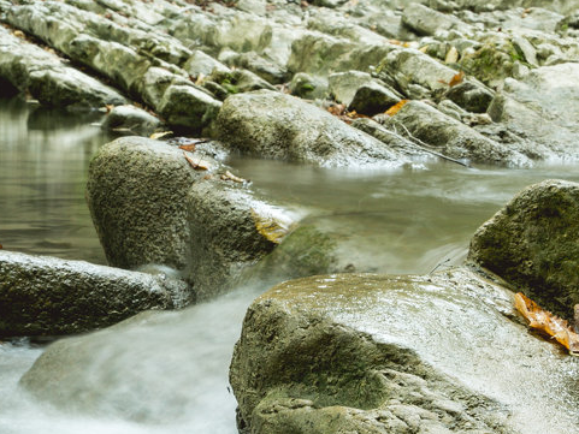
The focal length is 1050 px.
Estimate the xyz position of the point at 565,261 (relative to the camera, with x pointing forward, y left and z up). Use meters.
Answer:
(4.24, -1.07, -0.17)

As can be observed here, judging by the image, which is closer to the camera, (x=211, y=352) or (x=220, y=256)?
(x=211, y=352)

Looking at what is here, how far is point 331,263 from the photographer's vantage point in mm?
4937

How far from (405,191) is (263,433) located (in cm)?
383

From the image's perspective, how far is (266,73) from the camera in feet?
38.8

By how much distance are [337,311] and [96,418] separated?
44.7 inches

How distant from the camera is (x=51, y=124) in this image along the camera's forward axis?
11.6m

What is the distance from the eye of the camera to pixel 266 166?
25.9 feet

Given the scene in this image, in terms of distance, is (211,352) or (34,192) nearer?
(211,352)

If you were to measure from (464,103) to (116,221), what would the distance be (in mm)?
4761

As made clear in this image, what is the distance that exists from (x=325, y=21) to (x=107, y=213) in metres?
8.85

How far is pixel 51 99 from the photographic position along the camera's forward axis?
13.3 metres

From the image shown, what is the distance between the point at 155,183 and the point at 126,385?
5.60 feet

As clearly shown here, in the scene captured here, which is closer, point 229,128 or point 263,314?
point 263,314

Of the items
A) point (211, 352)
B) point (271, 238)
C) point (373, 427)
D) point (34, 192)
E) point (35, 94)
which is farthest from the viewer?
point (35, 94)

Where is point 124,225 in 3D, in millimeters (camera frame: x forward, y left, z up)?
(5689, 903, -46)

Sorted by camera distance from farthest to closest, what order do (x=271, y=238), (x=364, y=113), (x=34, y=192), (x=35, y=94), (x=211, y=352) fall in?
(x=35, y=94) > (x=364, y=113) > (x=34, y=192) > (x=271, y=238) > (x=211, y=352)

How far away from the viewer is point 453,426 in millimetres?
2999

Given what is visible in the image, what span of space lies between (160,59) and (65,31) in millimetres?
2162

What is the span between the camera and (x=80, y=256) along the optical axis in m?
5.99

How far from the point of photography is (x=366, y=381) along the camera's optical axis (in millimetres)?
3173

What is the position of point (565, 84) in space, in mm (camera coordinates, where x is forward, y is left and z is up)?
(9574, -2433, 1184)

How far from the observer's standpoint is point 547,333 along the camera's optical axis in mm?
3794
